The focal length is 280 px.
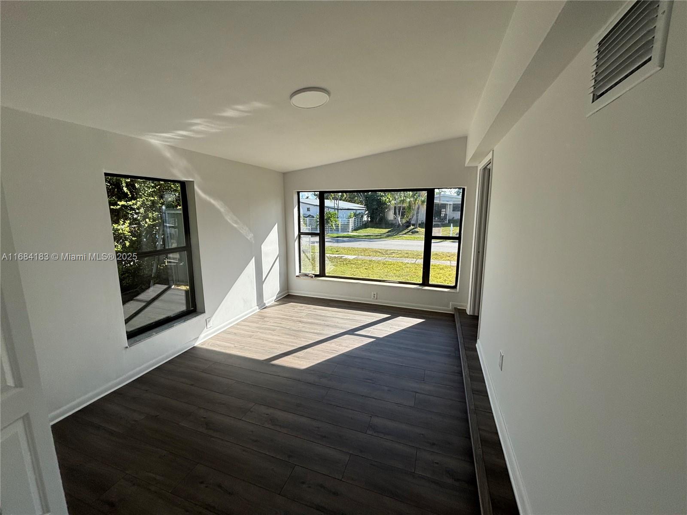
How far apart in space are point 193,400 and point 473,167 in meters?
4.36

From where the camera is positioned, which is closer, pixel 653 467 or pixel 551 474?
pixel 653 467

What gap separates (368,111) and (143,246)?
2635 millimetres

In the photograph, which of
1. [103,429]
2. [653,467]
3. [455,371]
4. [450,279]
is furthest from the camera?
[450,279]

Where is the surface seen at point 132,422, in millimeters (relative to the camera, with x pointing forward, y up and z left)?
(2191, -1299, 1665)

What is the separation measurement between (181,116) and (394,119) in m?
1.92

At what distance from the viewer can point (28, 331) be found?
3.80 feet

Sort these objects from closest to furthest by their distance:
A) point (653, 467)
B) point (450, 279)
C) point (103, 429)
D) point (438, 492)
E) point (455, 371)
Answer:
point (653, 467) < point (438, 492) < point (103, 429) < point (455, 371) < point (450, 279)

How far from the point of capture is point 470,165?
394 cm

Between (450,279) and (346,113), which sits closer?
(346,113)

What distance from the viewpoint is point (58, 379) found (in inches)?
85.8

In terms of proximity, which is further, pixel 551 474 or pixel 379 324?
pixel 379 324

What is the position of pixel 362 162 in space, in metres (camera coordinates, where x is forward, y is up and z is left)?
(4.55, 1.56, -0.31)

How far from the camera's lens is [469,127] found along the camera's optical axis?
3.43m

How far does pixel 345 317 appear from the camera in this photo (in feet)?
14.1

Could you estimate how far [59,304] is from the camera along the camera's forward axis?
2146 millimetres

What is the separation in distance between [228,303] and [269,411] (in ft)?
6.61

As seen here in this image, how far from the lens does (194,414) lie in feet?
7.45

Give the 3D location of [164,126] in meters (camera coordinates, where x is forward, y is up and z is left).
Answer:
(2.39, 1.13, 1.54)

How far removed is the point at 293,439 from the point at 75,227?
2358mm

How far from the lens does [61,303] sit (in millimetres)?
2156

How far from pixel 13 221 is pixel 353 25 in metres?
2.47

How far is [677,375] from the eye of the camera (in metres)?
0.59
